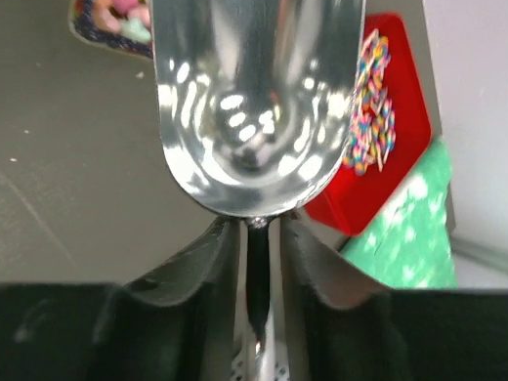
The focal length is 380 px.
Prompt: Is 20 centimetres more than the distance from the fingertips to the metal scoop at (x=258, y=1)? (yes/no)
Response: Yes

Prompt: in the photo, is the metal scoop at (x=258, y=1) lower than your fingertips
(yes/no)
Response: No

